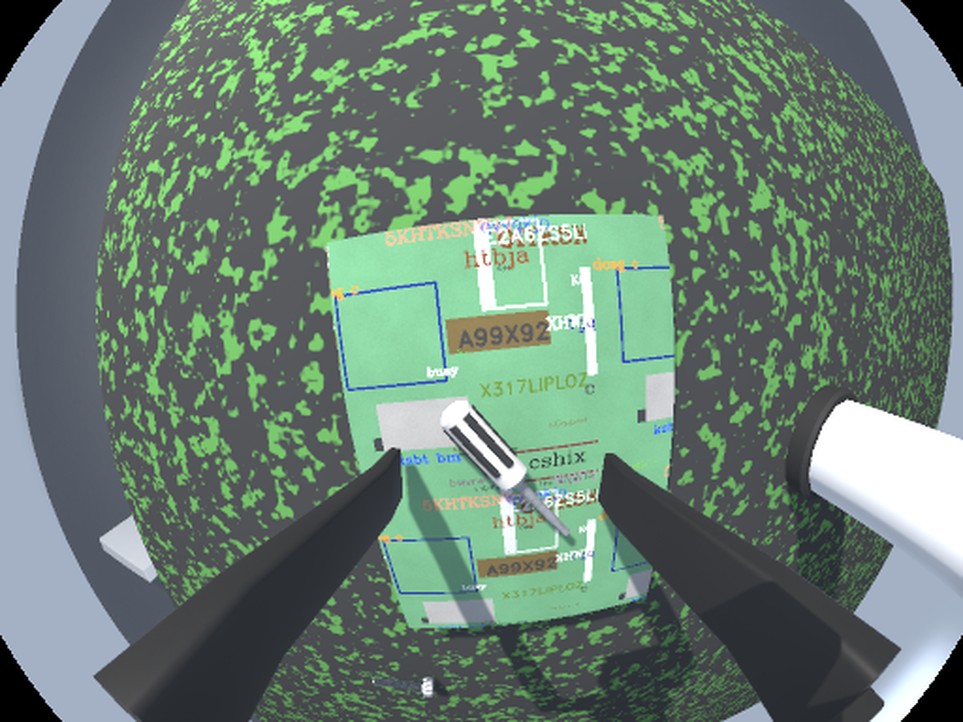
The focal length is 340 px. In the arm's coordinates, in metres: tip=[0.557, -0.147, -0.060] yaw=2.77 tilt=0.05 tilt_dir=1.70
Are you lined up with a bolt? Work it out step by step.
Bolt: at (407, 683)
Where the gripper would land: (502, 471)
Error right in the picture ≈ -0.061 m
Error up in the picture ≈ -0.227 m
Picture right, in the arm's axes = (cos(yaw), sin(yaw)) = (cos(2.77), sin(2.77)) = (-0.932, 0.363)
Picture up, in the arm's axes = (-sin(yaw), cos(yaw)) = (-0.363, -0.932)
Move = error right × picture right + error up × picture up = -0.061 × (-0.932, 0.363) + (-0.227) × (-0.363, -0.932) = (0.139, 0.189) m
Goal = tip + move = (0.557, -0.147) + (0.139, 0.189) = (0.696, 0.042) m
Distance to move = √(0.139² + 0.189²) = 0.235 m
Lined up (within 0.02 m)? 0.235 ≥ 0.02, so no
